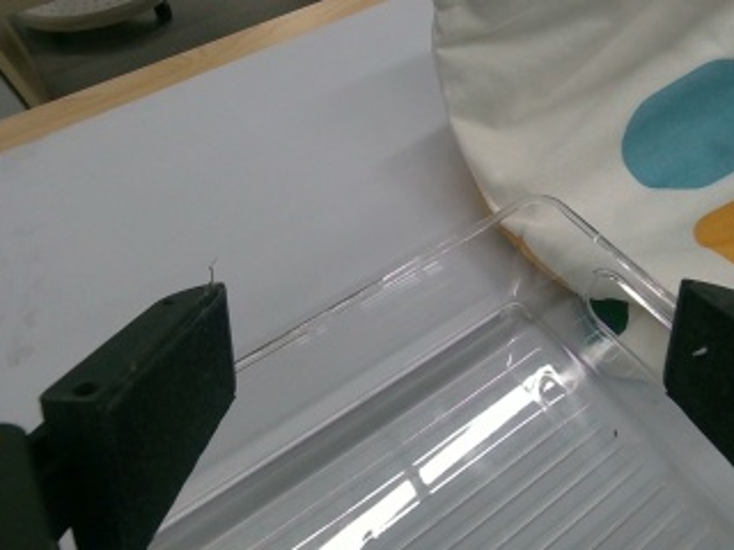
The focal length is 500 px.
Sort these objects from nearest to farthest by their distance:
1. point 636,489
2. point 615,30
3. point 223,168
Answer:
point 636,489, point 615,30, point 223,168

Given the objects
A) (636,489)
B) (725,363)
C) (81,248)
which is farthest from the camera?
(81,248)

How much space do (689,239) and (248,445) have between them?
0.206 metres

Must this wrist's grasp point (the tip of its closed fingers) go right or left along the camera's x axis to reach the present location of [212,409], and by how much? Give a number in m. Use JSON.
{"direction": "left", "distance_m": 0.043}

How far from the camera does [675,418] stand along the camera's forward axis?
204 mm

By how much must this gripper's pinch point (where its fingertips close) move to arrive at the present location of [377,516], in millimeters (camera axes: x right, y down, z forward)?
(-12, 89, 85)

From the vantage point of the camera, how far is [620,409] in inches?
8.23

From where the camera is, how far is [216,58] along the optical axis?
43.8cm

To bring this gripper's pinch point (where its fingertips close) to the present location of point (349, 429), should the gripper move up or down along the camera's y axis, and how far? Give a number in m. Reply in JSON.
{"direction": "down", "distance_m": 0.060}

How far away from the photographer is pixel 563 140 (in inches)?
9.38

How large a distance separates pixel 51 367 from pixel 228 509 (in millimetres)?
123

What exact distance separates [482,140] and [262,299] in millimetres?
141

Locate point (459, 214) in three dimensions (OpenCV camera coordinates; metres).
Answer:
(0.054, -0.035, 0.287)

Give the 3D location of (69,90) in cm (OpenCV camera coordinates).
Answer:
(-86.2, -53.8, 149.4)

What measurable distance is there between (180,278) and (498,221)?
0.175 metres

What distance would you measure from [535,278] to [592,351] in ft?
0.158

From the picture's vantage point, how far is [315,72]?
0.387 metres

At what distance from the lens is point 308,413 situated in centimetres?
22.6

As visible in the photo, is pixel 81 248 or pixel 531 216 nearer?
pixel 531 216

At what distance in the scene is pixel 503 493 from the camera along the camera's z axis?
19.6cm

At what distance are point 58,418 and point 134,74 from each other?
1.475 feet

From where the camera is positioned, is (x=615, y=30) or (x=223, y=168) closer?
(x=615, y=30)

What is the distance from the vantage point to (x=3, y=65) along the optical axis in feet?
3.831

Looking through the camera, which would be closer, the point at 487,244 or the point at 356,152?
the point at 487,244

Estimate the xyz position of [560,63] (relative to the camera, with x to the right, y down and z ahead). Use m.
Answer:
(0.093, -0.102, 0.233)

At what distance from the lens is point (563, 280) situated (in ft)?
0.700

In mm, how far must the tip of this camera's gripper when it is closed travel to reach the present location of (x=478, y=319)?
138
